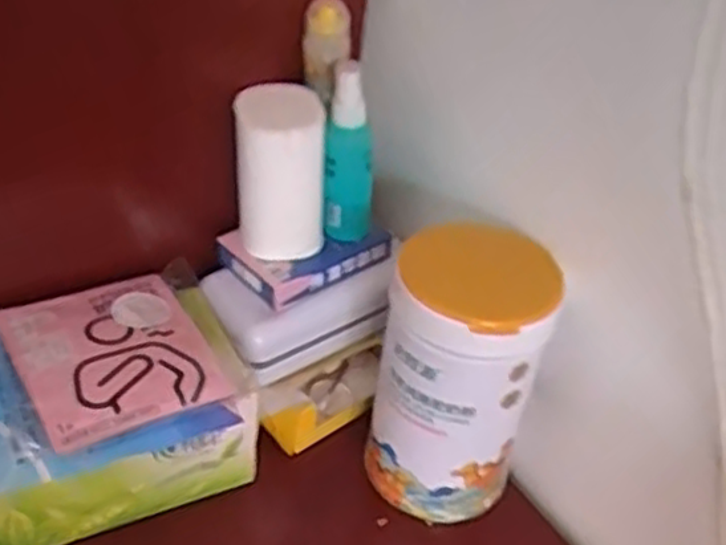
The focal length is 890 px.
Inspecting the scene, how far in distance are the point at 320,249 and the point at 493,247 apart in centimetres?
13.2

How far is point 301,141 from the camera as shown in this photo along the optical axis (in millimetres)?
593

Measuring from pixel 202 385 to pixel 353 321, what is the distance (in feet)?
0.494

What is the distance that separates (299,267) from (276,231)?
1.18 inches

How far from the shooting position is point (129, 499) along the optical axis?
0.577 m

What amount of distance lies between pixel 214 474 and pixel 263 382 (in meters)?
0.077

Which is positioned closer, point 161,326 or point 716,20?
point 716,20

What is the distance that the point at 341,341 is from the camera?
672 mm

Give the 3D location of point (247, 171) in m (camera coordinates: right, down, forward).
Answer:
(-0.078, -0.068, 0.601)

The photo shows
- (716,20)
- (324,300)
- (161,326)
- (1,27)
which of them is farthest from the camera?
(324,300)

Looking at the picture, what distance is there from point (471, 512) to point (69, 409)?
0.949 feet

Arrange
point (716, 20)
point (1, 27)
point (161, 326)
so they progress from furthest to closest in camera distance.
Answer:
1. point (161, 326)
2. point (1, 27)
3. point (716, 20)

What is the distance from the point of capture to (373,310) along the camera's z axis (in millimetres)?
672

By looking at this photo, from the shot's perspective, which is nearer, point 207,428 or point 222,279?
point 207,428

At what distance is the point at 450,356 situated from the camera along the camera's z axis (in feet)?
1.747

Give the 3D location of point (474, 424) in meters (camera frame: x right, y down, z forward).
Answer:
(0.071, 0.098, 0.565)

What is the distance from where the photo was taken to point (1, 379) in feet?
1.801

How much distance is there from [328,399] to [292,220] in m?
0.152

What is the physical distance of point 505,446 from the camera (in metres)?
0.597

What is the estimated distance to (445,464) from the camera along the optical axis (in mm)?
590

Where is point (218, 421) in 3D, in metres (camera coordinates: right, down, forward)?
(-0.090, 0.093, 0.552)

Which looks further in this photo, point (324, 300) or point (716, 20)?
point (324, 300)

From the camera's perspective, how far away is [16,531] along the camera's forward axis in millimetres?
545
